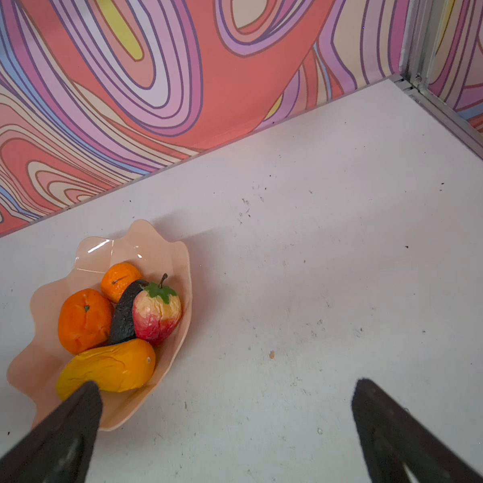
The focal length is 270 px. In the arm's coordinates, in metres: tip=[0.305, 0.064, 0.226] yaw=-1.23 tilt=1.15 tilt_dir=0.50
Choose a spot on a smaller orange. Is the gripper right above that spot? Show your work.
Smaller orange: at (121, 274)
Going straight down, the gripper lands at: (298, 437)
Gap right in the image ≈ -0.204 m
Gap up in the image ≈ 0.178 m
Image right, in the arm's axes = (cos(yaw), sin(yaw)) = (cos(-1.23), sin(-1.23)) = (0.334, -0.942)
Image up, in the arm's axes = (-sin(yaw), cos(yaw)) = (0.942, 0.334)
Move = gap right * image right + gap up * image up = -0.204 * (0.334, -0.942) + 0.178 * (0.942, 0.334) = (0.100, 0.252) m
Target = tip + move = (0.305, 0.064) + (0.100, 0.252) = (0.405, 0.316) m
Length of the move = sqrt(0.100^2 + 0.252^2) = 0.271 m
Lined up (within 0.02 m)? 0.271 >= 0.02, so no
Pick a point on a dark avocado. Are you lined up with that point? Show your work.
Dark avocado: at (121, 329)
Going straight down, the gripper lands at: (298, 437)
Gap right in the image ≈ -0.188 m
Gap up in the image ≈ 0.104 m
Image right, in the arm's axes = (cos(yaw), sin(yaw)) = (cos(-1.23), sin(-1.23)) = (0.334, -0.942)
Image up, in the arm's axes = (-sin(yaw), cos(yaw)) = (0.942, 0.334)
Move = gap right * image right + gap up * image up = -0.188 * (0.334, -0.942) + 0.104 * (0.942, 0.334) = (0.035, 0.212) m
Target = tip + move = (0.305, 0.064) + (0.035, 0.212) = (0.340, 0.276) m
Length of the move = sqrt(0.035^2 + 0.212^2) = 0.215 m
Lined up (within 0.02 m)? 0.215 >= 0.02, so no
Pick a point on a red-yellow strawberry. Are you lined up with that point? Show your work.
Red-yellow strawberry: at (156, 302)
Going straight down, the gripper lands at: (298, 437)
Gap right in the image ≈ -0.124 m
Gap up in the image ≈ 0.113 m
Image right, in the arm's axes = (cos(yaw), sin(yaw)) = (cos(-1.23), sin(-1.23)) = (0.334, -0.942)
Image up, in the arm's axes = (-sin(yaw), cos(yaw)) = (0.942, 0.334)
Move = gap right * image right + gap up * image up = -0.124 * (0.334, -0.942) + 0.113 * (0.942, 0.334) = (0.065, 0.155) m
Target = tip + move = (0.305, 0.064) + (0.065, 0.155) = (0.370, 0.219) m
Length of the move = sqrt(0.065^2 + 0.155^2) = 0.168 m
Lined up (within 0.02 m)? 0.168 >= 0.02, so no
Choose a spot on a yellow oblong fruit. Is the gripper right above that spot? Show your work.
Yellow oblong fruit: at (118, 366)
Going straight down, the gripper lands at: (298, 437)
Gap right in the image ≈ -0.163 m
Gap up in the image ≈ 0.057 m
Image right, in the arm's axes = (cos(yaw), sin(yaw)) = (cos(-1.23), sin(-1.23)) = (0.334, -0.942)
Image up, in the arm's axes = (-sin(yaw), cos(yaw)) = (0.942, 0.334)
Move = gap right * image right + gap up * image up = -0.163 * (0.334, -0.942) + 0.057 * (0.942, 0.334) = (-0.001, 0.173) m
Target = tip + move = (0.305, 0.064) + (-0.001, 0.173) = (0.304, 0.237) m
Length of the move = sqrt((-0.001)^2 + 0.173^2) = 0.173 m
Lined up (within 0.02 m)? 0.173 >= 0.02, so no
